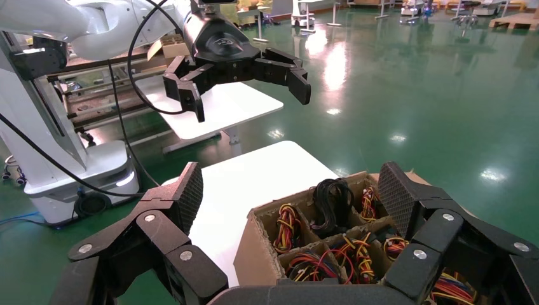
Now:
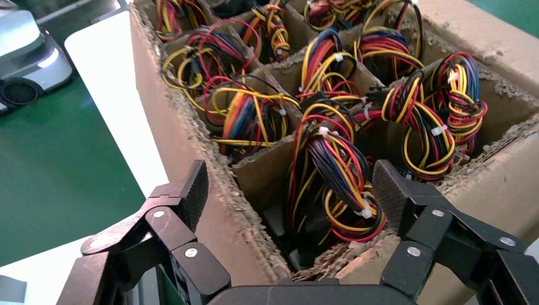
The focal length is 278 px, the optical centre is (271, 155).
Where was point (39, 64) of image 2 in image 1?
[117, 183]
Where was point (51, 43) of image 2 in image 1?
[131, 166]
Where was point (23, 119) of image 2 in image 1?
[86, 228]
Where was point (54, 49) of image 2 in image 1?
[132, 172]
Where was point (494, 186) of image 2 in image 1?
out of view
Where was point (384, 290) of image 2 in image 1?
on the gripper
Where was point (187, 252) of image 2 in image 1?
on the gripper
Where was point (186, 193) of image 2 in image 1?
on the gripper
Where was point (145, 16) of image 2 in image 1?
[262, 226]
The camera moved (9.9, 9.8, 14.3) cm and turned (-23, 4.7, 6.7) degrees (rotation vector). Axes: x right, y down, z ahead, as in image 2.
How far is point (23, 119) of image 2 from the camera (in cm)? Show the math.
Match in image 1: (86, 228)
Lens distortion: small
With the camera's turn undone = (86, 228) rotated by (23, -4.7, -6.7) degrees = (63, 138)
Shift in x = 63 − 23 = 40 px
Pixels from centre = 63 − 271 = -208 px
Depth = (focal length × move right − pixels from centre × move ahead) ÷ shift = (278 × 9.9 − (-208) × 14.3) ÷ 40 = (2752.2 − (-2974.4)) ÷ 40 = 5726.6 ÷ 40 = 143.2 cm
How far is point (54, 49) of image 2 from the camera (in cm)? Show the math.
Match in image 1: (132, 172)
Lens distortion: small
With the camera's turn undone = (132, 172) rotated by (23, -4.7, -6.7) degrees = (91, 75)
Shift in x = 91 − 54 = 37 px
Pixels from centre = 91 − 271 = -180 px
Depth = (focal length × move right − pixels from centre × move ahead) ÷ shift = (278 × 9.9 − (-180) × 14.3) ÷ 37 = (2752.2 − (-2574)) ÷ 37 = 5326.2 ÷ 37 = 144.0 cm
